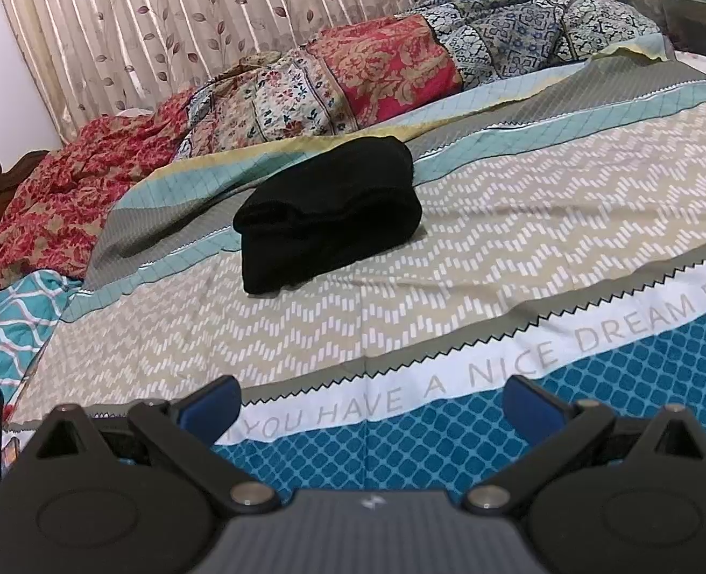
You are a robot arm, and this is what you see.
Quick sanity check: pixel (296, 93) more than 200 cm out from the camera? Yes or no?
no
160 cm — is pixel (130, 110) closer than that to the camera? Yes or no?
yes
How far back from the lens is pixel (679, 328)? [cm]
about 19.8 cm
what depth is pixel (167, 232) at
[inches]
about 31.3 in
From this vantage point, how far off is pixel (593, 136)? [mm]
about 428 mm
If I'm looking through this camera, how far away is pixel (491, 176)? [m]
about 0.430 m
